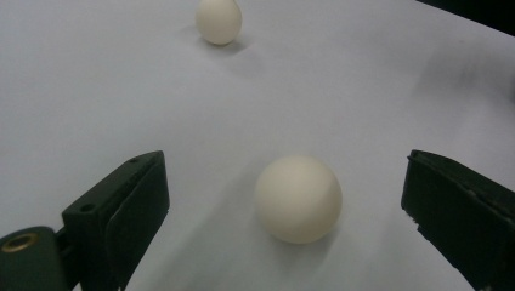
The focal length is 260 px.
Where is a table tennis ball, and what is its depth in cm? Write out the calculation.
Position in the image: (298, 197)
Endpoints: (255, 199), (341, 199)
Span in pixels = 341 − 255 = 86 px
True span ≈ 3.8 cm
Distance from the camera = focal length × true span ÷ span in pixels = 260 × 3.8 ÷ 86 = 11.5 cm
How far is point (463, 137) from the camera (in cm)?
20.0
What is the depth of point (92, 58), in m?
0.20
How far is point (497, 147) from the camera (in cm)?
19.8
